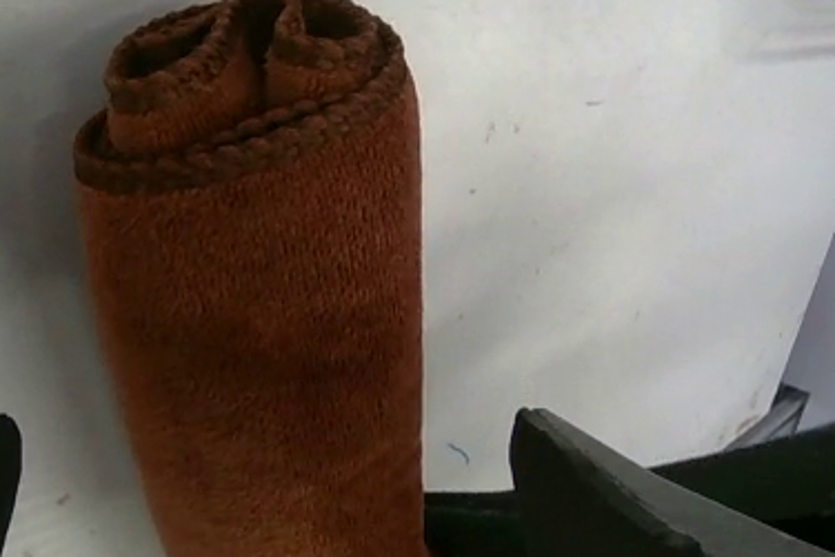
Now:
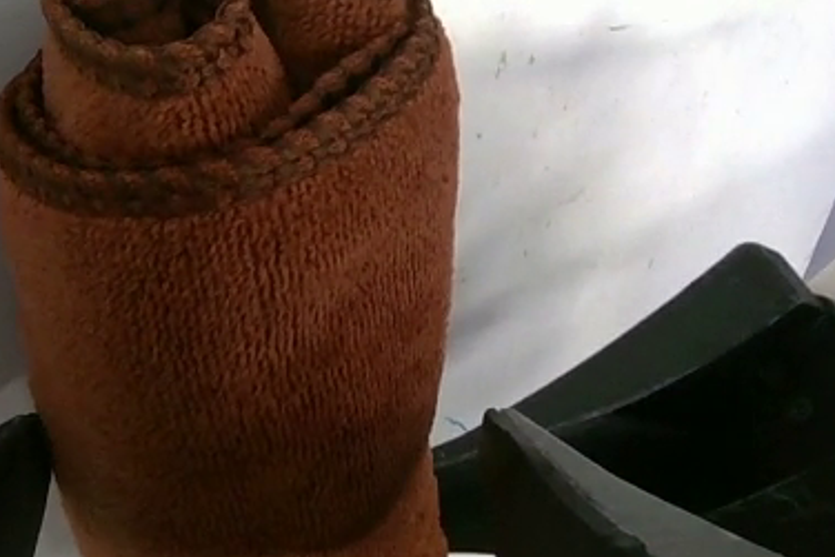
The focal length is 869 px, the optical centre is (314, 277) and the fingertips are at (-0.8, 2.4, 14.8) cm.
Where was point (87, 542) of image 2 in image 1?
[145, 478]
